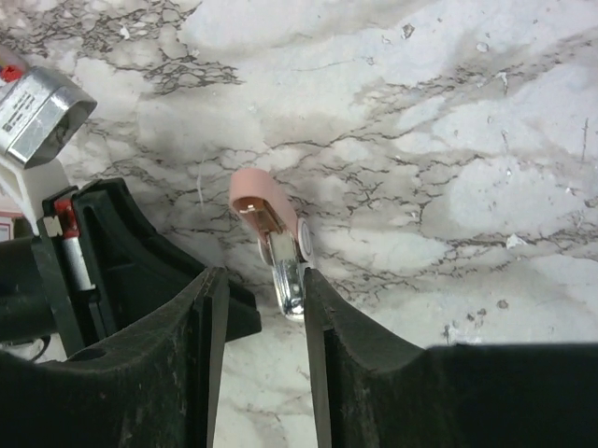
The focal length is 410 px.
greater camera distance (the surface at <30, 262>, the surface at <522, 162>) - the surface at <522, 162>
distance between the surface at <232, 243> and the surface at <30, 262> - 0.12 meters
closer to viewer the surface at <232, 243> vs the surface at <558, 78> - the surface at <558, 78>
distance from camera to the surface at <345, 117> - 0.25 meters
the surface at <497, 157> range from camera - 0.23 meters
spatial distance the surface at <532, 427> to the surface at <345, 117> - 0.23 meters
the surface at <532, 427> distance from viewpoint - 0.03 meters
spatial distance the surface at <558, 78> to the surface at <497, 157> - 0.05 meters
